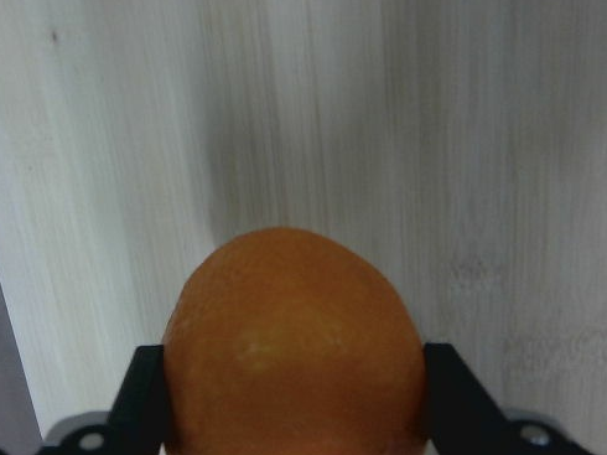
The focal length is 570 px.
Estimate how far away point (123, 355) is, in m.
0.23
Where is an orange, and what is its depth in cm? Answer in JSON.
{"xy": [294, 346], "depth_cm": 12.7}
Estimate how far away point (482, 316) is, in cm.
20.6
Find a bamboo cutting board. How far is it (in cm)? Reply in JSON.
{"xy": [398, 76], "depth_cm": 18.6}
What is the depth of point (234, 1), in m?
0.18
